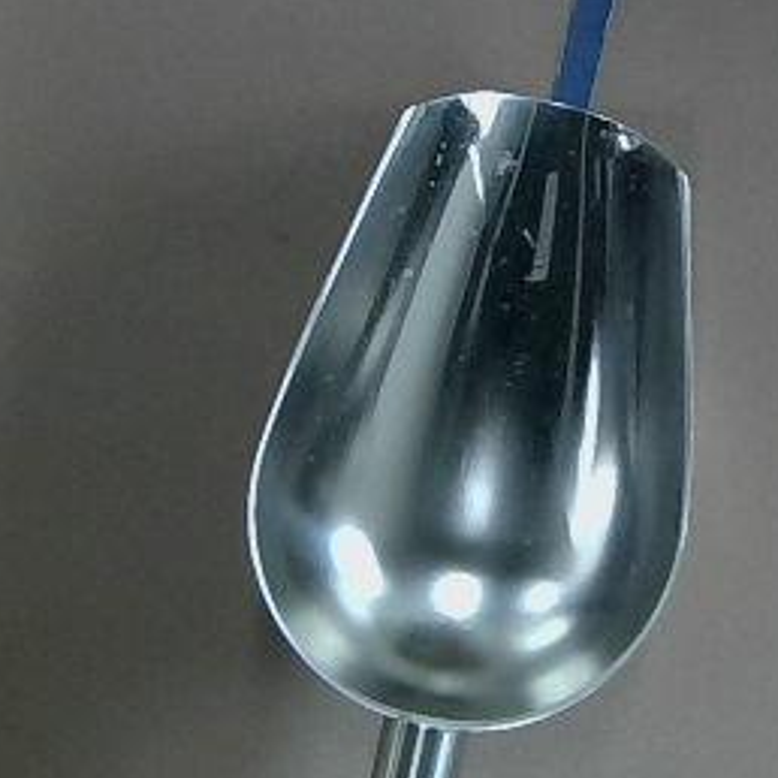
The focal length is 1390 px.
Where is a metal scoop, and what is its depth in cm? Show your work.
Position in the image: (468, 483)
Opposite edges: (251, 544), (679, 544)
Size in the image = 679 - 251 = 428 px
Real size ≈ 9.7 cm
Depth = focal length × real size / size in the image = 1390 × 9.7 / 428 = 31.5 cm
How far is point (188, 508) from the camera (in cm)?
34.9
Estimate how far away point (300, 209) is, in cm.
34.9
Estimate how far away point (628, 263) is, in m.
0.333
